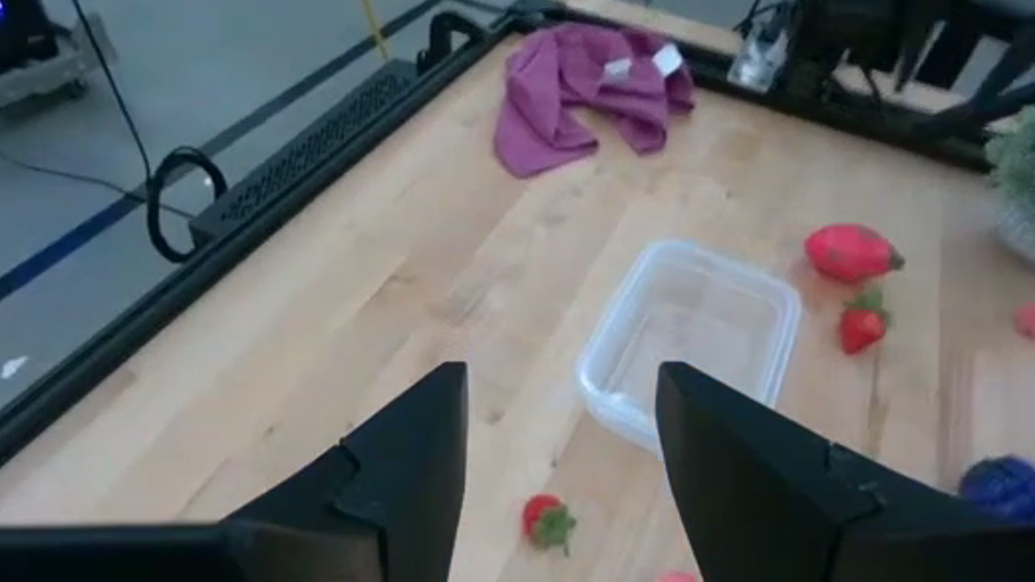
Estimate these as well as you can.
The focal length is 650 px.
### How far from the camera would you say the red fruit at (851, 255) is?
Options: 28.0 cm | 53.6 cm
53.6 cm

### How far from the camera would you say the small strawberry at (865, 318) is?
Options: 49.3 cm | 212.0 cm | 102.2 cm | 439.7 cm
49.3 cm

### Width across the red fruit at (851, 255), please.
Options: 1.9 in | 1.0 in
1.9 in

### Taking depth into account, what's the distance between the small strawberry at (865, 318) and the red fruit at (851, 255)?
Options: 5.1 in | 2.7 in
2.7 in

